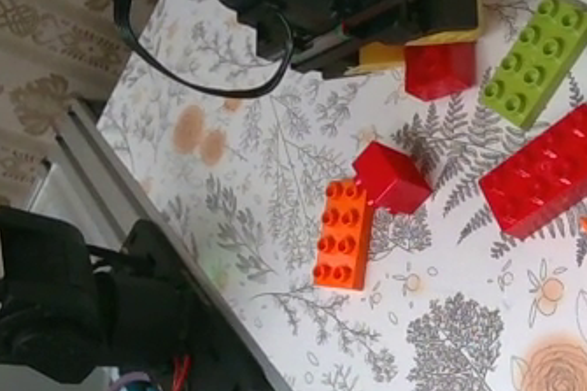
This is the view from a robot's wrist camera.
Turn the picture a quarter turn counterclockwise: would the long orange plastic brick at (347, 218) be above or below the lime brick at (561, 27)?
[A] below
[B] above
[A]
Does a leftward nudge carry the lime brick at (561, 27) away from the centre or toward the centre of the image?
[A] toward the centre
[B] away from the centre
[A]
